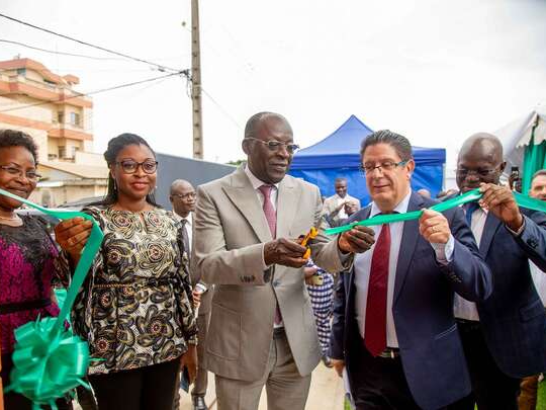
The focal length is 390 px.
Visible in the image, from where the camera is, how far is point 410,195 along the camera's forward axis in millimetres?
2312

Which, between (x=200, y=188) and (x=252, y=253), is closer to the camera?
(x=252, y=253)

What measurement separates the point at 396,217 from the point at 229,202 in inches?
38.0

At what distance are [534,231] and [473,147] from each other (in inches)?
29.7

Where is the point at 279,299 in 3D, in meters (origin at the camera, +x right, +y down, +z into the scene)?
(0.04, 0.56, 2.30)

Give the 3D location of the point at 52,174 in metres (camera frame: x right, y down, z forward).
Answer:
(-16.35, -2.24, 28.40)

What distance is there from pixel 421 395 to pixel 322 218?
1183 mm

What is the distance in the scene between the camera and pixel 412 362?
205cm

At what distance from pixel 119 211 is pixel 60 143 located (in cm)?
4372

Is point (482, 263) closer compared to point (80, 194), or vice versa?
point (482, 263)

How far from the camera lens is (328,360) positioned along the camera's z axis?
501 cm

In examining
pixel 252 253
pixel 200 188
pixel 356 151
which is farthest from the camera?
pixel 356 151

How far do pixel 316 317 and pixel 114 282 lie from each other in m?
2.86

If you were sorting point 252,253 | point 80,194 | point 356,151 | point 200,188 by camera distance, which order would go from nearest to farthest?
point 252,253 → point 200,188 → point 356,151 → point 80,194

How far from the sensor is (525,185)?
8.00 m

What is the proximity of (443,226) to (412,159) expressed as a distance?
583 millimetres

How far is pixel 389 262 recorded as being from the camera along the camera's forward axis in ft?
7.20

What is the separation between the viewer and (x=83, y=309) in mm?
2096

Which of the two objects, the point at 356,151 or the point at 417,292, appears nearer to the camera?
the point at 417,292

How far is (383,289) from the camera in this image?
85.6 inches

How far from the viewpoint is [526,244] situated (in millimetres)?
2125

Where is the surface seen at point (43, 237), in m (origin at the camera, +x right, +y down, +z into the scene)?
(-1.32, 0.19, 2.22)

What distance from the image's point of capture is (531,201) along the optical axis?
2.09m
